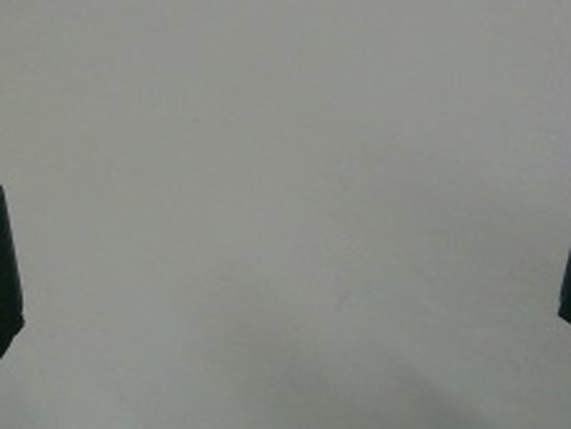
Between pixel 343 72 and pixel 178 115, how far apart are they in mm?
70

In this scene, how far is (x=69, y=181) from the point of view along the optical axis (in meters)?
0.206

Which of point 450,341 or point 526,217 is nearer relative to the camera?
point 450,341

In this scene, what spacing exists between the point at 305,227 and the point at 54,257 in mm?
85

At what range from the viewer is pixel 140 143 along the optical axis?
8.47 inches

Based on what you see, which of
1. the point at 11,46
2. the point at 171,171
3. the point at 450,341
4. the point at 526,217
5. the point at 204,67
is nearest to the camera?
the point at 450,341

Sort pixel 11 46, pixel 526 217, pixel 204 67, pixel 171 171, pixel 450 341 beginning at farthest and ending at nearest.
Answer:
pixel 11 46 > pixel 204 67 > pixel 171 171 > pixel 526 217 > pixel 450 341

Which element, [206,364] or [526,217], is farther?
[526,217]

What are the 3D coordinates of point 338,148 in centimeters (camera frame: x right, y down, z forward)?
(1.9, -2.4, 19.9)

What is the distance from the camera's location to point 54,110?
0.239m

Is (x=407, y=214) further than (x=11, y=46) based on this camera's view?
No

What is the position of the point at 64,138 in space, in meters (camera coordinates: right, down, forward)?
(-0.092, -0.032, 0.224)

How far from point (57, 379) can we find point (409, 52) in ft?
0.597

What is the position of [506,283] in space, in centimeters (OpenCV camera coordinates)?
(6.0, 1.9, 15.5)

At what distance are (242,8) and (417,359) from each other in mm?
201

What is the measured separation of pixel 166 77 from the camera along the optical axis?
24.5cm

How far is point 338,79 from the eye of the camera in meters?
0.226

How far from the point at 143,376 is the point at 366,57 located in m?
0.158

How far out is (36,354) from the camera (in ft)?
0.514

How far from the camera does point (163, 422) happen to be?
0.139 m

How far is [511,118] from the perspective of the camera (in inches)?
7.82

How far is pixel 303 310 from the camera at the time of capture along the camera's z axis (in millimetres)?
156
